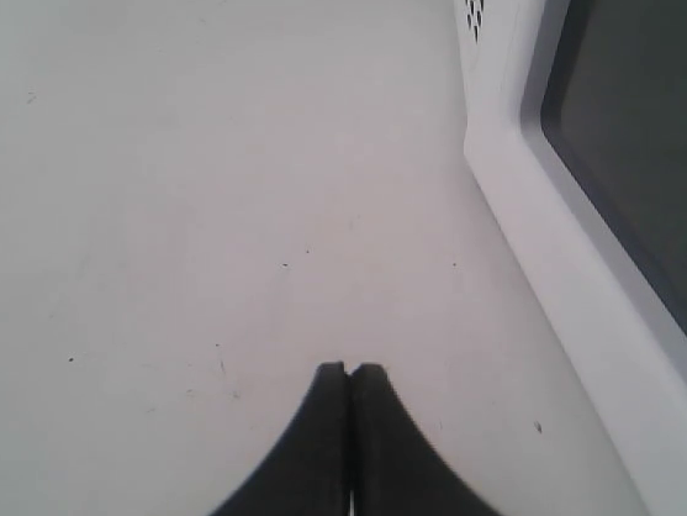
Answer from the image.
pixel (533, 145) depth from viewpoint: 0.290 metres.
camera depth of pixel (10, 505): 0.233 metres.
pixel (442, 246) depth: 0.334 metres.
